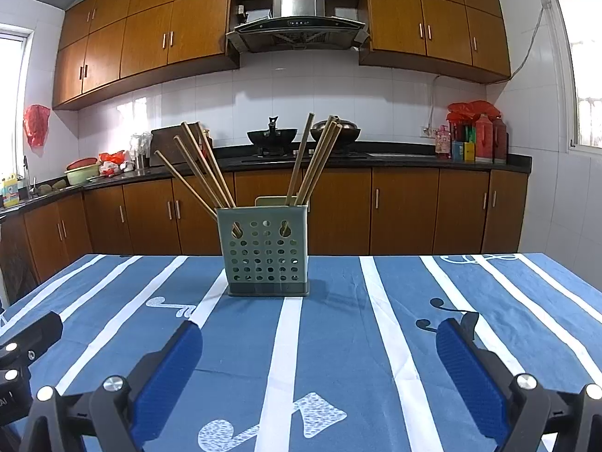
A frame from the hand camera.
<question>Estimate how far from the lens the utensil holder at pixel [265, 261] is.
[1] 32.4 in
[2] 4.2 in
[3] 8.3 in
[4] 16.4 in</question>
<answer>4</answer>
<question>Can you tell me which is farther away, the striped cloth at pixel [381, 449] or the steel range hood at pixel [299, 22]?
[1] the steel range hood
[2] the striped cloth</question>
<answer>1</answer>
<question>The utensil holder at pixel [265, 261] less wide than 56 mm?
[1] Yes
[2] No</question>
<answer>2</answer>
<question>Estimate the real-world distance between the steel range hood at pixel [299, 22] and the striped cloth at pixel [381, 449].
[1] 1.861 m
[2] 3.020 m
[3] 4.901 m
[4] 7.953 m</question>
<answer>1</answer>
